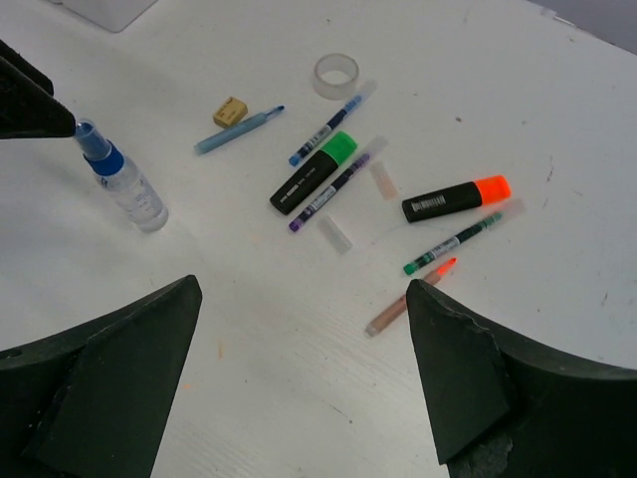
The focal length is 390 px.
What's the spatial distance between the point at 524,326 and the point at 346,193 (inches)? 7.9 inches
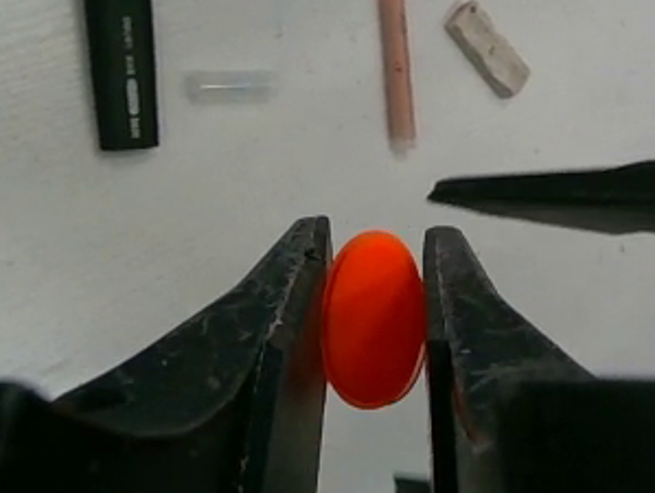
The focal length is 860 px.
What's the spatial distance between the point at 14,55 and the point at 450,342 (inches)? 11.4 inches
